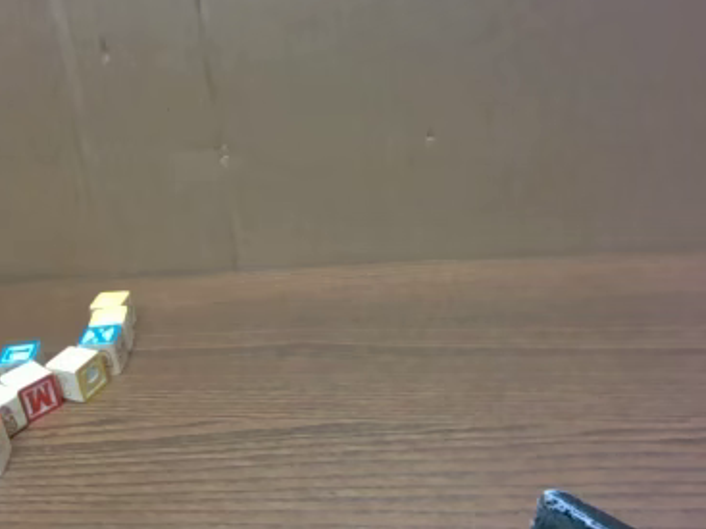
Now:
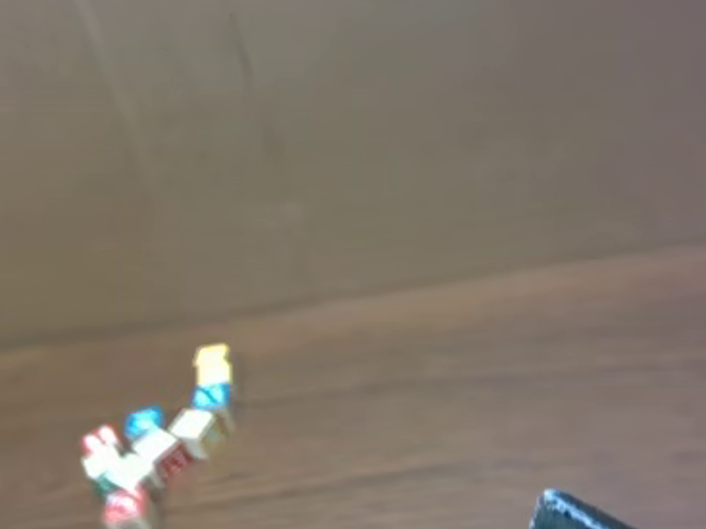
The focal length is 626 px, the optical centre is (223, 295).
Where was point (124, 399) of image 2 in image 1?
[1, 337]
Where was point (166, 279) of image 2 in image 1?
[76, 223]
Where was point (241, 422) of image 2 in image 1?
[128, 368]
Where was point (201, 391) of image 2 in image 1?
[90, 331]
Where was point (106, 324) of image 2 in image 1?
[3, 267]
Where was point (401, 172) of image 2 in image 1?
[340, 132]
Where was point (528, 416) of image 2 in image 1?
[440, 385]
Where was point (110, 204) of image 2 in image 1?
[26, 129]
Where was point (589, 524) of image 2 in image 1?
on the gripper
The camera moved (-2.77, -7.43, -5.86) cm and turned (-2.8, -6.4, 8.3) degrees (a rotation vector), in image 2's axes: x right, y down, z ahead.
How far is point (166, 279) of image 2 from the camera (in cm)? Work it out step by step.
Match in image 1: (76, 223)
Lens distortion: small
With the camera's turn undone = (76, 223) rotated by (2.8, 6.4, -8.3) degrees = (136, 210)
Parallax in y = 210 − 279 = -69 px
Pixels from centre = 210 − 295 = -85 px
Depth = (focal length × move down − pixels from centre × move ahead) ÷ parallax = (626 × (-7.43) − (-85) × (-5.86)) ÷ (-69) = (-4651.18 − 498.1) ÷ (-69) = -5149.28 ÷ (-69) = 74.6 cm
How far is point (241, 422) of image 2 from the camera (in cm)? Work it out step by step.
Match in image 1: (128, 368)
Lens distortion: small
With the camera's turn undone = (128, 368) rotated by (2.8, 6.4, -8.3) degrees = (208, 344)
Parallax in y = 344 − 422 = -78 px
Pixels from centre = 344 − 295 = 49 px
Depth = (focal length × move down − pixels from centre × move ahead) ÷ parallax = (626 × (-7.43) − 49 × (-5.86)) ÷ (-78) = (-4651.18 − (-287.14)) ÷ (-78) = -4364.04 ÷ (-78) = 55.9 cm
